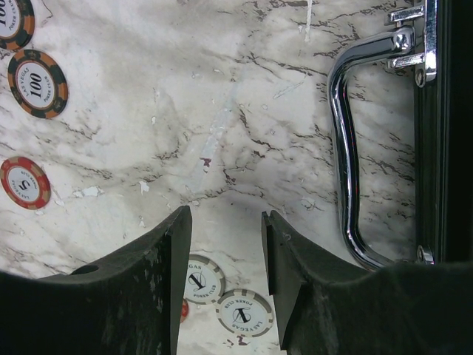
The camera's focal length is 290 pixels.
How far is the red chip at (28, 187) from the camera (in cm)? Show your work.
Actual size ≈ 3.9 cm
Opposite edges: (9, 159), (41, 207)
Size in pixels = √((41 - 9)² + (207 - 159)²) = 58 px
Distance = focal length × actual size / size in pixels = 290 × 3.9 / 58 = 19.5 cm
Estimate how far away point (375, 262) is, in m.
0.146
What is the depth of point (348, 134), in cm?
13.6
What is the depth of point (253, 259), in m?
0.184
